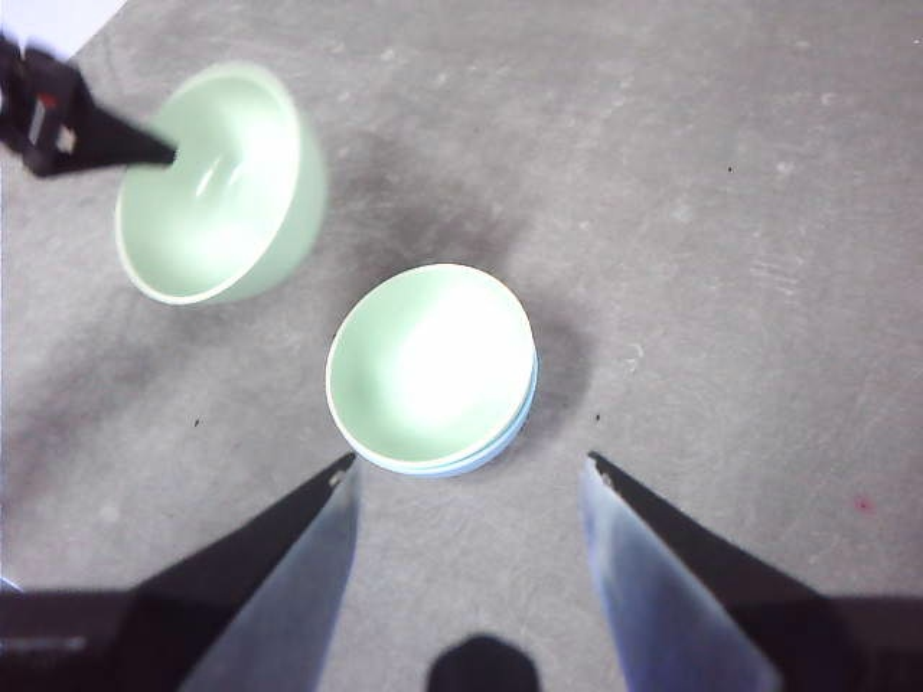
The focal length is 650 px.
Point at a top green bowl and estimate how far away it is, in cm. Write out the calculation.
Pixel: (217, 227)
Opposite edges: (221, 65), (221, 300)
Size in pixels = 300 - 65 = 235 px
Real size ≈ 15.2 cm
Distance from the camera = focal length * real size / size in pixels = 650 * 15.2 / 235 = 42.0 cm
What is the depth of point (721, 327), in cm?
44.5
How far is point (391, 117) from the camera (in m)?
0.631
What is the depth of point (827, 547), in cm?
36.8
